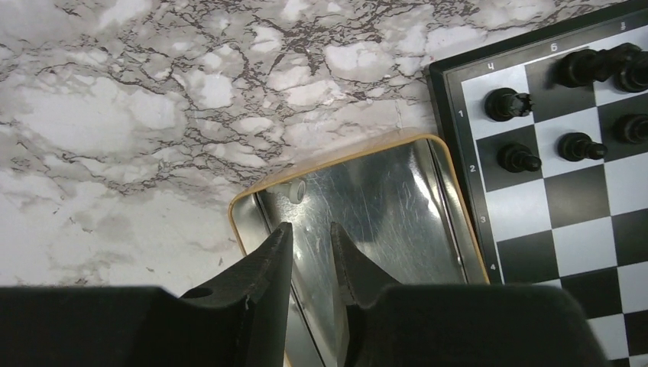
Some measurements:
**Question:** how far is the silver tray located at <385, 191> in front of gripper along the direction its pointing
A rough figure will do.
**Answer:** Ignoring sideways offset, the silver tray located at <385, 191> is ahead of the fingertips along the tool axis by 5 cm.

**Question:** State the distance between the gripper fingertips and the board located at <558, 215>. A rough figure will do.
**Answer:** Distance from the claw tips to the board located at <558, 215> is estimated at 15 cm.

**Question:** Align with the silver tray located at <385, 191>: left or right?
**Answer:** Horizontally, the silver tray located at <385, 191> is offset from the gripper to the right.

